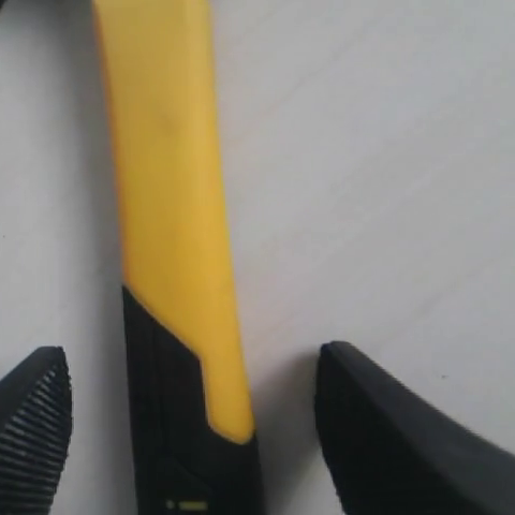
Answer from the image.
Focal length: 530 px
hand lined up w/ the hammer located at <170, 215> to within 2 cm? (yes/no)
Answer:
no
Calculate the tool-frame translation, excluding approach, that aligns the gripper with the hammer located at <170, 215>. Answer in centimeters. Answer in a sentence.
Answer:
In the gripper frame, pointing the fingers straight at the hammer located at <170, 215> calls for a shift of 0.6 cm to the left and 3.9 cm up.
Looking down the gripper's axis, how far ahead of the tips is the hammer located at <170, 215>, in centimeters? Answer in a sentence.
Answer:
Along where the gripper points, the separation between its tips and the hammer located at <170, 215> is 0.5 cm.
